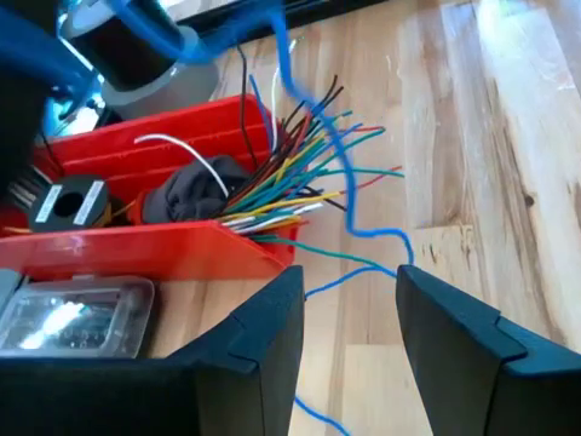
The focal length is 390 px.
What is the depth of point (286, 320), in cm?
7.5
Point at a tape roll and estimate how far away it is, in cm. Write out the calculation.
Position in the image: (69, 207)
Edges: (31, 207), (109, 199)
Apparent span = √((109 − 31)² + (207 − 199)²) = 78 px
Actual span ≈ 6.5 cm
Distance from the camera = focal length × actual span / apparent span = 390 × 6.5 / 78 = 32.5 cm
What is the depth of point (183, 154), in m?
0.315
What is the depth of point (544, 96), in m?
0.304
